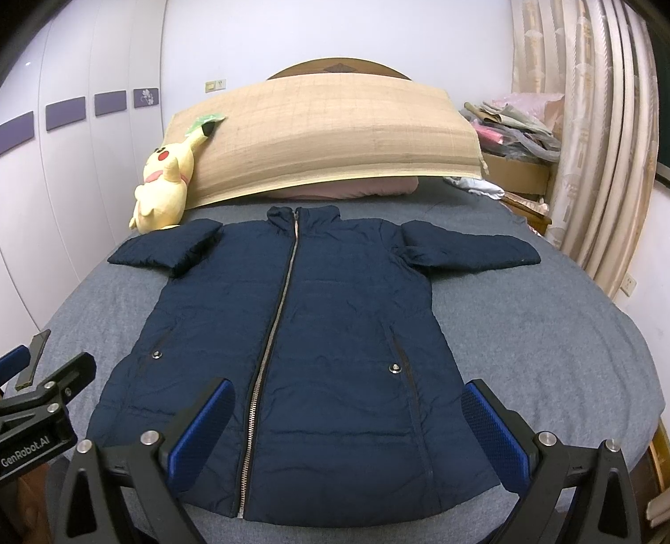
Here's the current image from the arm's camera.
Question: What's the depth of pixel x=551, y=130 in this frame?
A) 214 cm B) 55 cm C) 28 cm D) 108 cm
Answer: D

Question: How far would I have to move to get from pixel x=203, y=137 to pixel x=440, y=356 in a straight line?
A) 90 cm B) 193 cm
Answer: A

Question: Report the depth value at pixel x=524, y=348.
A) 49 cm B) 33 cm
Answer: B

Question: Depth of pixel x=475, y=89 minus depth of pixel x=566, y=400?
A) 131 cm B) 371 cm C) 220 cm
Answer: A

